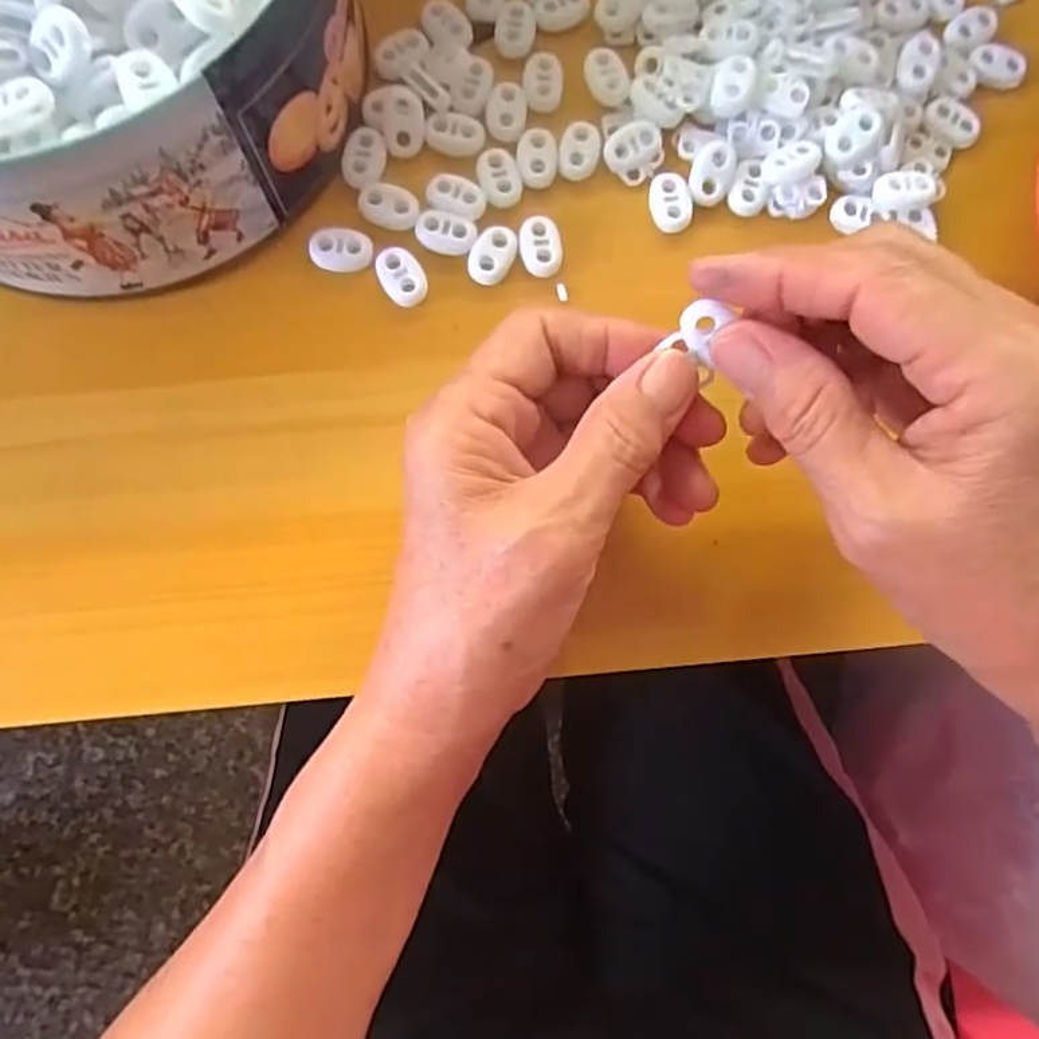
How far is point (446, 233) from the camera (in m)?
0.279
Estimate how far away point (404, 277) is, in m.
0.278
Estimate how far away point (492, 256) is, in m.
0.281
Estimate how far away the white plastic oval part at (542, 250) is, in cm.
28.5
